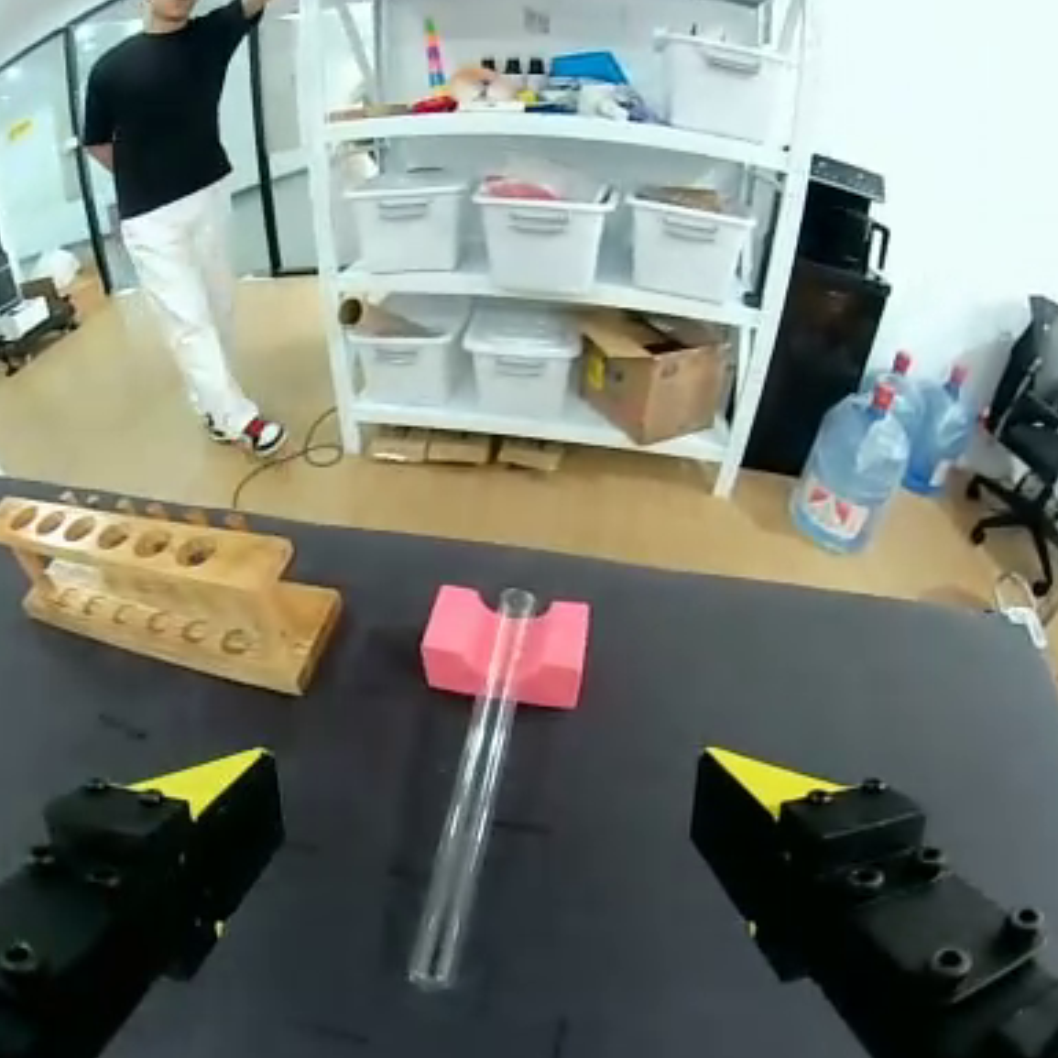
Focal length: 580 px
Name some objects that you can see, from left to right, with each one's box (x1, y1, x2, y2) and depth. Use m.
1. white metal shelf: [324, 113, 789, 170]; 1.056 m
2. white metal shelf: [338, 245, 761, 327]; 1.252 m
3. white storage bin: [346, 173, 467, 272]; 1.221 m
4. white storage bin: [346, 297, 470, 407]; 1.560 m
5. white metal shelf: [354, 390, 728, 464]; 1.576 m
6. glass test tube: [409, 588, 536, 989]; 0.214 m
7. pink foam block: [420, 585, 591, 709]; 0.286 m
8. white storage bin: [464, 302, 583, 418]; 1.454 m
9. white storage bin: [473, 187, 618, 294]; 1.149 m
10. cardboard box: [583, 311, 731, 445]; 1.384 m
11. white storage bin: [629, 198, 756, 302]; 1.159 m
12. black mini fridge: [745, 157, 890, 475]; 1.265 m
13. large plastic water bottle: [791, 385, 910, 552]; 1.260 m
14. large plastic water bottle: [857, 349, 932, 437]; 1.447 m
15. large plastic water bottle: [904, 365, 978, 495]; 1.480 m

